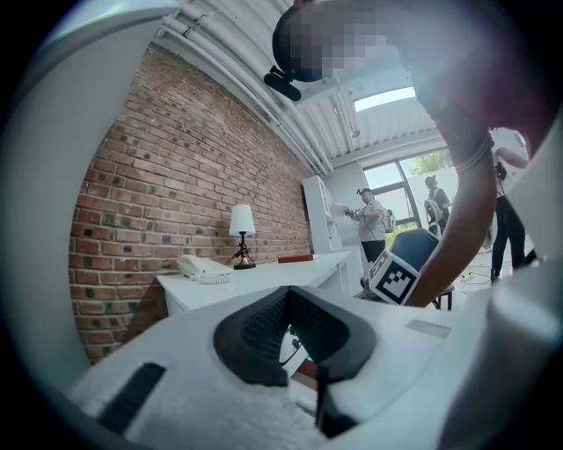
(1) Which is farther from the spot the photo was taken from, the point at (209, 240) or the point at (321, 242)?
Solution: the point at (321, 242)
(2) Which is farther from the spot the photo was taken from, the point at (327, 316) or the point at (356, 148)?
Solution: the point at (356, 148)
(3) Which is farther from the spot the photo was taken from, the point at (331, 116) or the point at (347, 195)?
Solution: the point at (347, 195)
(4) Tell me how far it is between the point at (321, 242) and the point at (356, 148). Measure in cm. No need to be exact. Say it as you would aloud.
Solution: three hundred thirty-seven centimetres
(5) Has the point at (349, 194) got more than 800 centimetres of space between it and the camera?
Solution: no
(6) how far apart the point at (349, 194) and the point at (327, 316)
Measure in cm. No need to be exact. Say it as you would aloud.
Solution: three hundred ninety-two centimetres
